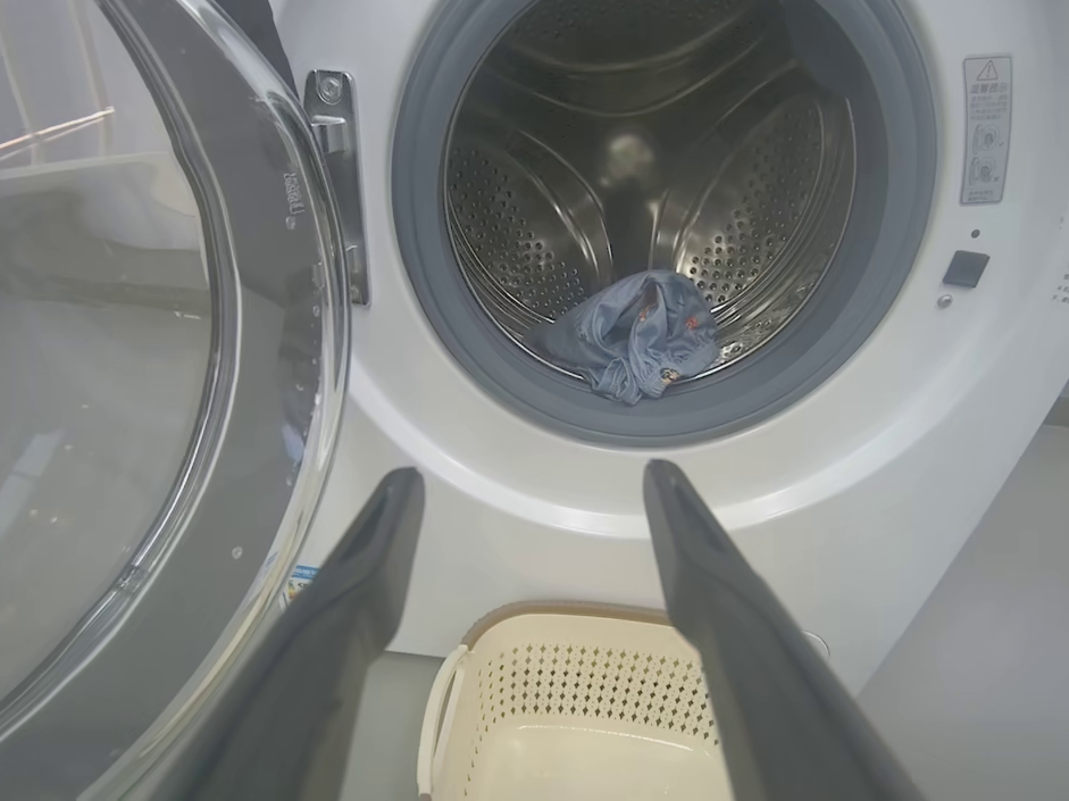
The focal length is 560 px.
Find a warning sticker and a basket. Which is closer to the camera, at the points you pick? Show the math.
Warning sticker: pixel (985, 69), depth ≈ 29.3 cm
Basket: pixel (566, 717), depth ≈ 53.5 cm
Comparison: 29.3 < 53.5
Answer: warning sticker
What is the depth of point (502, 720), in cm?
52.0
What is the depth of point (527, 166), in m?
0.657
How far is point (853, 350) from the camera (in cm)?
38.1
